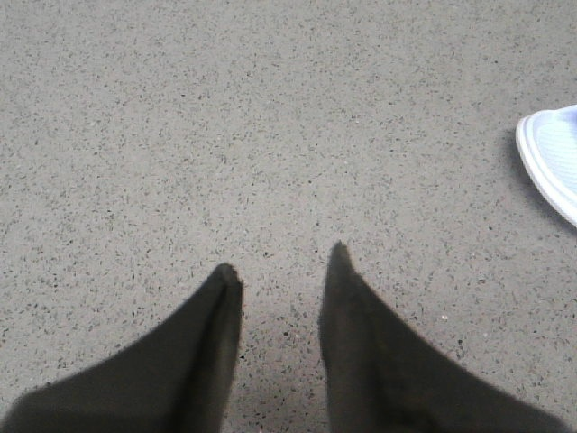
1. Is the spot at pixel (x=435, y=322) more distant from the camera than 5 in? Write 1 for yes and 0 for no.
1
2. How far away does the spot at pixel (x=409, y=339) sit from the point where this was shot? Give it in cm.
8.3
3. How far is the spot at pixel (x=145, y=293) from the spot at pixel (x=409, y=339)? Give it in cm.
23.2
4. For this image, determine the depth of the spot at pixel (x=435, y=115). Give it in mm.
340
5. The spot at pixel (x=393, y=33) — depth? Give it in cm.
38.2
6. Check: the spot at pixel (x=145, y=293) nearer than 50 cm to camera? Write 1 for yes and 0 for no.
1
